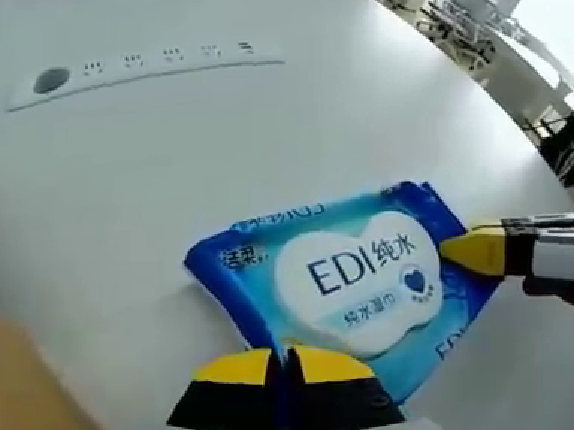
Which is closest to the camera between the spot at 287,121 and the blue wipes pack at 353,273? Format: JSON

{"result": "blue wipes pack at 353,273"}

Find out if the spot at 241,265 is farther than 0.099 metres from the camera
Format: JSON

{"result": true}

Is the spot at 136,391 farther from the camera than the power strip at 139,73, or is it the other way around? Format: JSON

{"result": "power strip at 139,73"}

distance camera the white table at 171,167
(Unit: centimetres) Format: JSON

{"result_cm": 20.9}

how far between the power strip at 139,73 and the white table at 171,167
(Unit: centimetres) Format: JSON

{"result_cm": 12.5}

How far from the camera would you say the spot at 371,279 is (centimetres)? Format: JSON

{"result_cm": 15.8}

